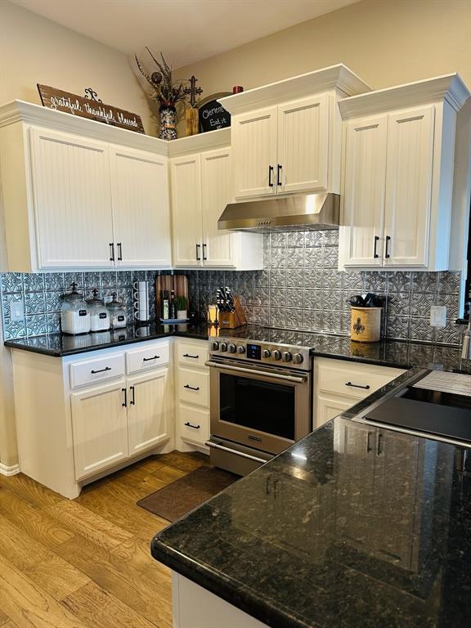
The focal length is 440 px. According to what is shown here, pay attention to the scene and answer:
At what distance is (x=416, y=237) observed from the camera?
250 cm

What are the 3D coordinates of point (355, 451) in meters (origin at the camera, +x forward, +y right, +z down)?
(1.27, 0.35, 0.40)

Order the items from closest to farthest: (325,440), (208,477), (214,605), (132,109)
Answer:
(214,605) → (325,440) → (208,477) → (132,109)

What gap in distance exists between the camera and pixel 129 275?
376cm

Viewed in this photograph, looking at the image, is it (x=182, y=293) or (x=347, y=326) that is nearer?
(x=347, y=326)

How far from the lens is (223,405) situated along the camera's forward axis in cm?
310

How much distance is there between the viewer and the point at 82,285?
3432 mm

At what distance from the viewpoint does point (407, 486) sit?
108cm

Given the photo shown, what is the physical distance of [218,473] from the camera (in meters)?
3.18

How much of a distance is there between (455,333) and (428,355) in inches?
13.2

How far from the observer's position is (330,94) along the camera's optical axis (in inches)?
102

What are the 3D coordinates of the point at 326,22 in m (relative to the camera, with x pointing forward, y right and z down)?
(3.04, 0.63, -2.02)

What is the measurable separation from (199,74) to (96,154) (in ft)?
4.40

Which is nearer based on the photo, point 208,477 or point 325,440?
point 325,440

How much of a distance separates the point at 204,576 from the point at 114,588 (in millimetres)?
1604

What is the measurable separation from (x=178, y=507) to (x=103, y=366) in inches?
40.2

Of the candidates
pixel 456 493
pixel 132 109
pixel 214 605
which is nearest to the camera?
pixel 214 605

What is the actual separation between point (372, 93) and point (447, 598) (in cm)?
252

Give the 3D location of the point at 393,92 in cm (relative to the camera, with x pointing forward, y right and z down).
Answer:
(245, 88, -123)

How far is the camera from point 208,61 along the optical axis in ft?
12.2

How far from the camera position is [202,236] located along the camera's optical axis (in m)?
3.49

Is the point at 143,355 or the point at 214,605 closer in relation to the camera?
the point at 214,605

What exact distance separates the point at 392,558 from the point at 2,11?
3.66 m
